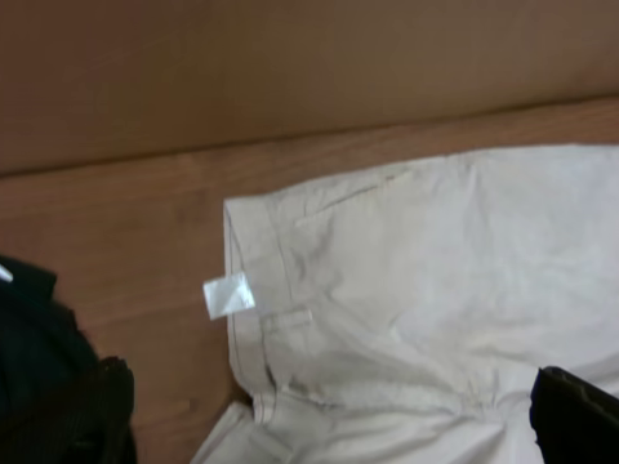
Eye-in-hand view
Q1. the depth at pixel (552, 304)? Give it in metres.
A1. 0.414 metres

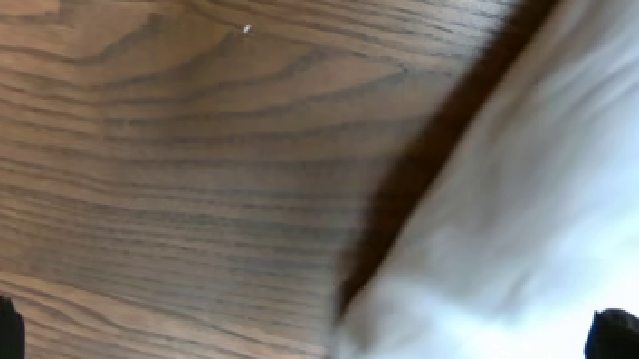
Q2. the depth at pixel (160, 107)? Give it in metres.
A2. 0.226 metres

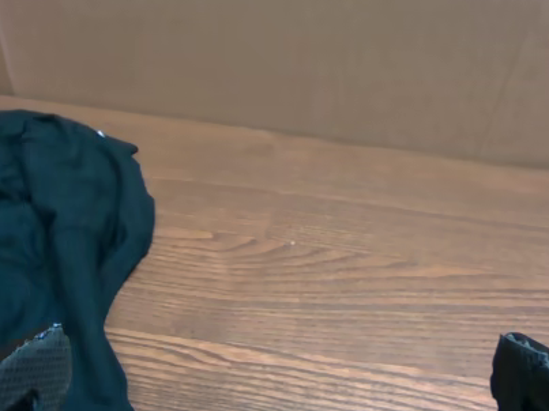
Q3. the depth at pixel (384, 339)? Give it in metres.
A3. 0.318 metres

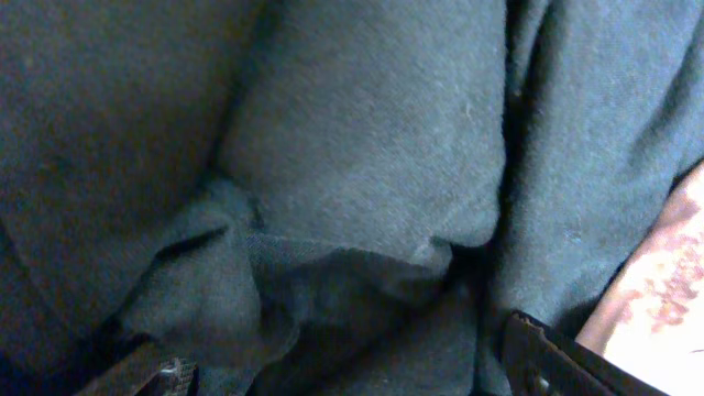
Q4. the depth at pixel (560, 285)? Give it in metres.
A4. 0.097 metres

